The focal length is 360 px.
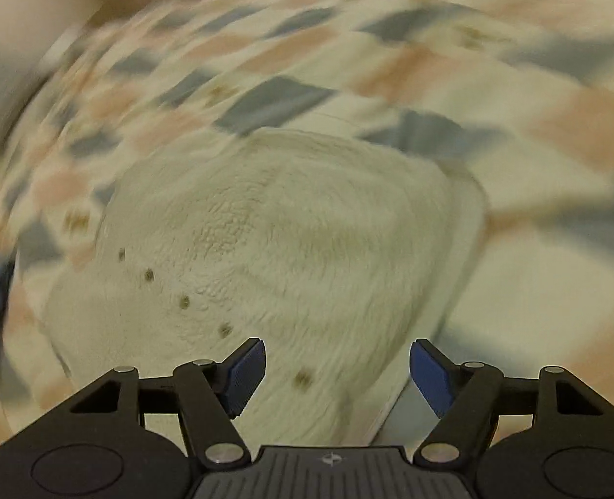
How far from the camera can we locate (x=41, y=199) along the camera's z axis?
0.631 meters

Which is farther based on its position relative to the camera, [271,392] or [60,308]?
[60,308]

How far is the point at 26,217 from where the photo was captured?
623mm

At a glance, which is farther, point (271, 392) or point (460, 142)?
point (460, 142)

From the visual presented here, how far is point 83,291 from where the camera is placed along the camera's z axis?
494mm

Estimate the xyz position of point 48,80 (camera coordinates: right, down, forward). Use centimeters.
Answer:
(-99.5, -64.7, 101.5)

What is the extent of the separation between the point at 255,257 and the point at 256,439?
0.598 feet

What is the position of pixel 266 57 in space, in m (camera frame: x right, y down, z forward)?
(-0.077, -0.340, 0.578)

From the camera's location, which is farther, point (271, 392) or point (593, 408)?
point (271, 392)

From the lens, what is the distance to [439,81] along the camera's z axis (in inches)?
15.81

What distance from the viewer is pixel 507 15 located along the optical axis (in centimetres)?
41.4

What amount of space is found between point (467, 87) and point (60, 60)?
58.20 inches

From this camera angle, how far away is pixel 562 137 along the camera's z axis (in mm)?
303

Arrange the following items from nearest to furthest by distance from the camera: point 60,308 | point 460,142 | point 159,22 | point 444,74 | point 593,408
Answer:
point 593,408 < point 460,142 < point 444,74 < point 60,308 < point 159,22

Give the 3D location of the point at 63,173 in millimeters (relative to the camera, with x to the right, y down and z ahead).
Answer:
(-540, -171, 661)

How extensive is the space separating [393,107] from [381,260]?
8.33 inches

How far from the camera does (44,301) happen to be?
1.729 ft

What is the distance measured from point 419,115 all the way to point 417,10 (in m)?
0.248

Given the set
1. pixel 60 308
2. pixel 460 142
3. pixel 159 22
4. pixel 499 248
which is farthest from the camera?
pixel 159 22

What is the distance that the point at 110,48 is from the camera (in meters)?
0.871

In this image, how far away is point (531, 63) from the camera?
0.355m

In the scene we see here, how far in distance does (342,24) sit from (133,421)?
2.036ft

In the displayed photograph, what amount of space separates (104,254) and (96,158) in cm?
27.7
